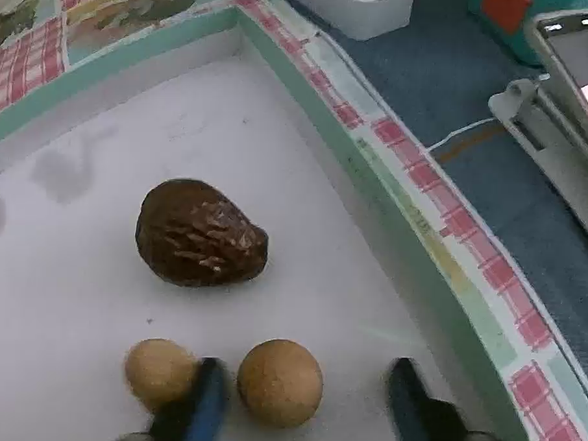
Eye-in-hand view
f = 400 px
**Question:** If we want the phone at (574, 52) and the tan round fruit at (278, 375) less likely to touch, which way should the phone be nudged sideways in the picture, right or left? Answer in JSON.
**Answer:** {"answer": "right"}

**Question:** Rotate this image 180 degrees: would the tan round fruit at (278, 375) then appear higher than the phone? Answer in JSON.
**Answer:** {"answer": "yes"}

**Question:** From the camera's view, which side of the phone should I push, left or right, to slide it toward the tan round fruit at (278, 375)? Answer in JSON.
**Answer:** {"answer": "right"}

